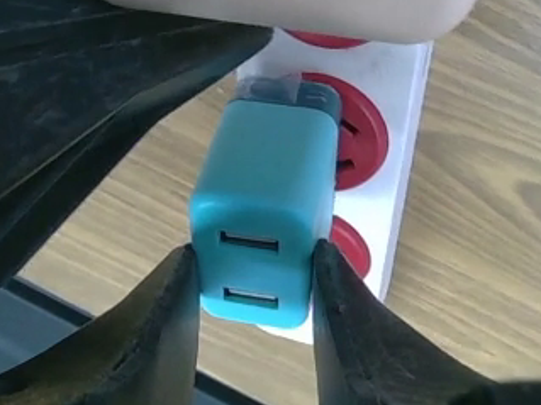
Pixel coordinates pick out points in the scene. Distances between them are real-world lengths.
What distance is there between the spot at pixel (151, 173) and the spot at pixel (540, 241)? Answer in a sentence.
The distance is about 13.8 cm.
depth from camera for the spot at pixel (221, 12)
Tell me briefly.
Roughly 9.2 cm from the viewpoint.
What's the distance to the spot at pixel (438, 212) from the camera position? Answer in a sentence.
That's 21.7 cm.
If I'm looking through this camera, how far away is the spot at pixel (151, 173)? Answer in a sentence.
I'd estimate 25.2 cm.
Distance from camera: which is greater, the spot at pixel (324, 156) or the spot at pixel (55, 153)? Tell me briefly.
The spot at pixel (324, 156).
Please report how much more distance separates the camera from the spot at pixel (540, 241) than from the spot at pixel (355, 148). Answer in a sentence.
That's about 3.4 cm.
